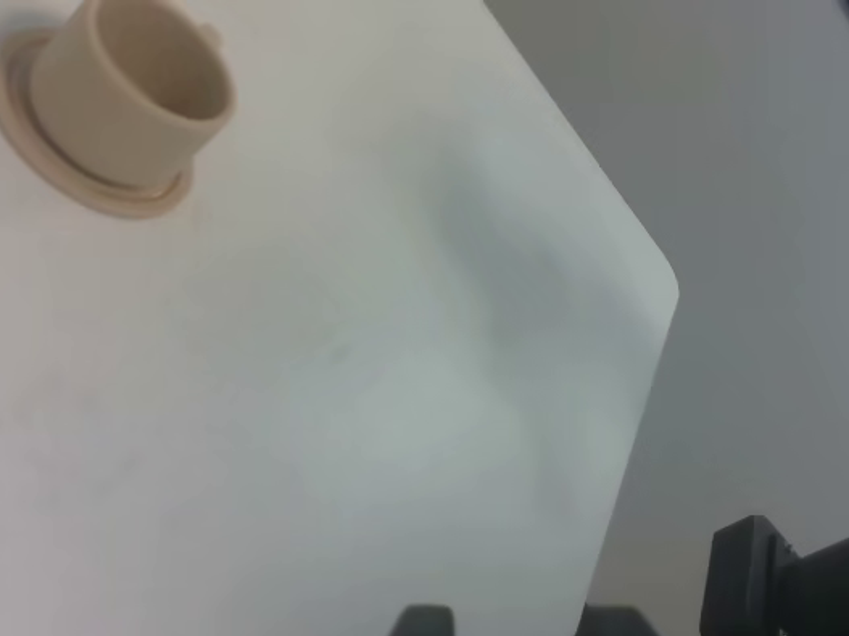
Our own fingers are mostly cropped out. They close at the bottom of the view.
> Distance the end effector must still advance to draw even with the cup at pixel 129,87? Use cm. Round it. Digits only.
21
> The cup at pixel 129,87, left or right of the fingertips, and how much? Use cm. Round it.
left: 12
